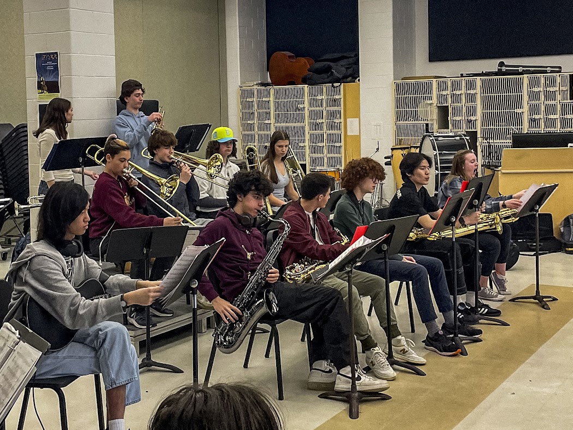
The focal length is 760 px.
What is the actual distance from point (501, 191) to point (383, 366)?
13.3 ft

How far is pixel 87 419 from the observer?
3.62m

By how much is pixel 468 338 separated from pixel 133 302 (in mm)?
2532

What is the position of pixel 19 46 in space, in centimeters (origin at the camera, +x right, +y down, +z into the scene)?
(-316, -199, 901)

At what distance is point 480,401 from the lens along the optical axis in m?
3.76

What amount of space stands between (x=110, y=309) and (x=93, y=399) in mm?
1185

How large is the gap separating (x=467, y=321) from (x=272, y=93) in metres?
6.16

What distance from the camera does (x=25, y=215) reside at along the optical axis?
26.7ft

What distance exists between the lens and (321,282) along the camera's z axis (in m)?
4.07

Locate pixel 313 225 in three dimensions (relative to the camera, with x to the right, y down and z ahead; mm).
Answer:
(153, 57, 4301)

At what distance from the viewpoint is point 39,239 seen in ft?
9.95

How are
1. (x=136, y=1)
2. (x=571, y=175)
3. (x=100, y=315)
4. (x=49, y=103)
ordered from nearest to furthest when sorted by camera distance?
(x=100, y=315) → (x=49, y=103) → (x=571, y=175) → (x=136, y=1)

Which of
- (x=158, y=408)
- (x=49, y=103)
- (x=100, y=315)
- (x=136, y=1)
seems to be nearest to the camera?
(x=158, y=408)

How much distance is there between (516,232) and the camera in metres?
7.46

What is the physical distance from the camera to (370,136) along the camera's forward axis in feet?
33.1

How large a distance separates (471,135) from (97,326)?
700 cm

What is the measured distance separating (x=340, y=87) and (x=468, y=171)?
464cm

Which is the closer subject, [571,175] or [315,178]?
[315,178]

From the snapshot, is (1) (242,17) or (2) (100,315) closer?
(2) (100,315)

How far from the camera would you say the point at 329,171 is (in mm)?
9758

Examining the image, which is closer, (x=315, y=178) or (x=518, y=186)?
(x=315, y=178)

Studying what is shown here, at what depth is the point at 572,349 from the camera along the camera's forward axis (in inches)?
178

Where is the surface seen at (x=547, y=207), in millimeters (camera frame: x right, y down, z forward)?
(2599, -79, 7574)
